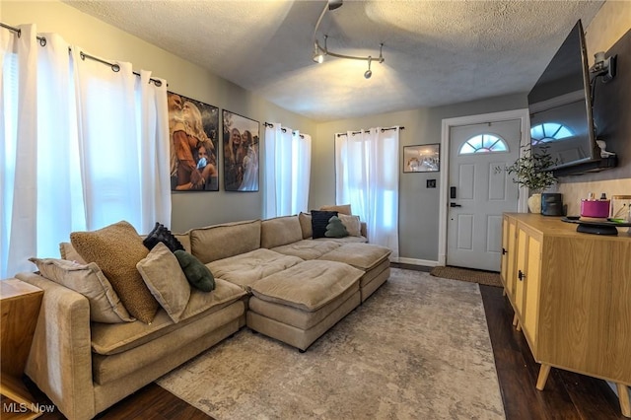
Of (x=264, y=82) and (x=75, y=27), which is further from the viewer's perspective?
(x=264, y=82)

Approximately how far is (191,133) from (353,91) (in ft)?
6.66

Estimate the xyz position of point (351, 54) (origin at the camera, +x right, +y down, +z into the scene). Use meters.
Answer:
(0.34, -1.47, 2.58)

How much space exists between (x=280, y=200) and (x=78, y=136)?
2456 millimetres

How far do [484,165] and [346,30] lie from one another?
281 centimetres

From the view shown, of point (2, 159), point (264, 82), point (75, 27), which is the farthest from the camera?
point (264, 82)

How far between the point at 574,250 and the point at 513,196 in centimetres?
282

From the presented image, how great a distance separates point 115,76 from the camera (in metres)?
2.24

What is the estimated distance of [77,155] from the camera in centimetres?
202

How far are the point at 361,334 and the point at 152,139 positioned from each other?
2.46 m

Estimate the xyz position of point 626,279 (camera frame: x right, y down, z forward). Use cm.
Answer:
(139, 31, 122)

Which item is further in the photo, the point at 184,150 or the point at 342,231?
the point at 342,231

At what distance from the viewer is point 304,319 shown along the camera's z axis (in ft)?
6.17

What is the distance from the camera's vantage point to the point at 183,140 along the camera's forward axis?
2803mm

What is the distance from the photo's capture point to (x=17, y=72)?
174 centimetres

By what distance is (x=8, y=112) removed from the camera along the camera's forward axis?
1727mm

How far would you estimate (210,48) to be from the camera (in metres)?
2.56

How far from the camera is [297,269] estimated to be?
2.38 meters

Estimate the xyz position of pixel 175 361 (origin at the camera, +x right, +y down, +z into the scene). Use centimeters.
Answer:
(-87, 93, 168)

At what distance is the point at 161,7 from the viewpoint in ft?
6.56

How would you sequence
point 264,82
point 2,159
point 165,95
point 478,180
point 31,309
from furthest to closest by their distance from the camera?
point 478,180 → point 264,82 → point 165,95 → point 2,159 → point 31,309

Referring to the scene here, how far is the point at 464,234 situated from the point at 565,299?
2.86 m

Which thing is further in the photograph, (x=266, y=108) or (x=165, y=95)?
(x=266, y=108)
